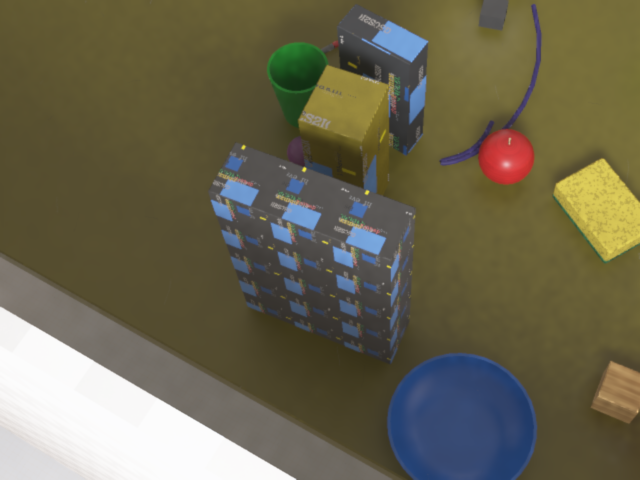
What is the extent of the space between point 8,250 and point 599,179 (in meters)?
0.687

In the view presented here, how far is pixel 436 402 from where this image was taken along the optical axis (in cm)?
103.2

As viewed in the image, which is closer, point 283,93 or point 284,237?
point 284,237

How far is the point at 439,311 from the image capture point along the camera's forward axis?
42.53 inches

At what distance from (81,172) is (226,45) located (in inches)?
9.78

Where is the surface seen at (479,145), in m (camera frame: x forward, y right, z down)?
(1.164, 0.190, -0.112)

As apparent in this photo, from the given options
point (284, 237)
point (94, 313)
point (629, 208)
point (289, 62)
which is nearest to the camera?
point (284, 237)

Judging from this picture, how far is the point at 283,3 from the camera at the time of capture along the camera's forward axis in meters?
1.281

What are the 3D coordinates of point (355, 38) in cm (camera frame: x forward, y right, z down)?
(102.9, 3.7, -21.2)

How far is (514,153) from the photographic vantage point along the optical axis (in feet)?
3.596

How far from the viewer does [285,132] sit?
1.194m

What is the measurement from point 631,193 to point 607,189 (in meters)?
0.026

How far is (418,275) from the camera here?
1.101 metres

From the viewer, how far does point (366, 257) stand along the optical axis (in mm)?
830

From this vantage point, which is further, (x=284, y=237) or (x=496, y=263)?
(x=496, y=263)

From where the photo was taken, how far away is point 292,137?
3.906ft

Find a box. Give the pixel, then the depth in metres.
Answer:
(317,250), 0.864 metres

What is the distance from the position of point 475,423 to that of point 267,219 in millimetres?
339
